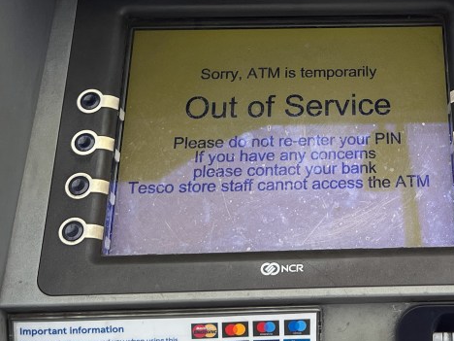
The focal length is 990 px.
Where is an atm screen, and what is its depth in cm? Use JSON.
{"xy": [283, 141], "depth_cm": 80.9}
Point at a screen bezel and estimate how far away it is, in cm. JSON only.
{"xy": [313, 266], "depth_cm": 76.5}
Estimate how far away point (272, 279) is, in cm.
76.1
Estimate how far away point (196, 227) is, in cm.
78.3
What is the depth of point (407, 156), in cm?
80.9
